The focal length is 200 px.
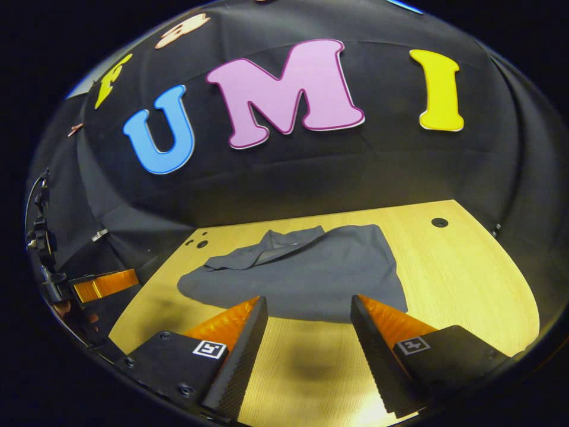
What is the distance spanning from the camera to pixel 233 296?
399 millimetres

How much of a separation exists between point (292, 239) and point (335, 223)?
0.15 meters

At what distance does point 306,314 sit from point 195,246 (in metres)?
0.57

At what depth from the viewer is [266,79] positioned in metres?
0.34

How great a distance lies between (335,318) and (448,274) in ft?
0.88

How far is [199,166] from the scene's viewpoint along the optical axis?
0.54 meters

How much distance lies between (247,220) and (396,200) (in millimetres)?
533

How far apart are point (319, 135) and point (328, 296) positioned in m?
0.42

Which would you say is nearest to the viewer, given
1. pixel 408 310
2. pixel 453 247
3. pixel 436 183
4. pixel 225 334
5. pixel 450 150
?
pixel 225 334

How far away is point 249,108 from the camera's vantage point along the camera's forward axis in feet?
1.31

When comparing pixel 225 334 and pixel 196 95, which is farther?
pixel 196 95

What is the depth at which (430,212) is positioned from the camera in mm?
481

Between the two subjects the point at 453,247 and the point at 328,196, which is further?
the point at 328,196

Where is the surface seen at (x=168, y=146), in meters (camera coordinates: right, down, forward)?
(-0.368, -0.235, 0.479)

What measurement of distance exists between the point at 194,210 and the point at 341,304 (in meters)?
0.62

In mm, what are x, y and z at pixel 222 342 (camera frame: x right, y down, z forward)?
(-37, 79, 78)

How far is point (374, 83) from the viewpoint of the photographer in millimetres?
312

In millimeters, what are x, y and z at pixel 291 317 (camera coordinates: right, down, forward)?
(9, 220, 306)

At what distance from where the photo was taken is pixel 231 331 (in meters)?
0.09

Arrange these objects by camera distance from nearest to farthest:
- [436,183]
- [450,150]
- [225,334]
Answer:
[225,334] < [450,150] < [436,183]

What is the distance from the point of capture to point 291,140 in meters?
0.46

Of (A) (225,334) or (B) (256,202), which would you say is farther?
(B) (256,202)

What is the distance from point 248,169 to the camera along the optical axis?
21.02 inches
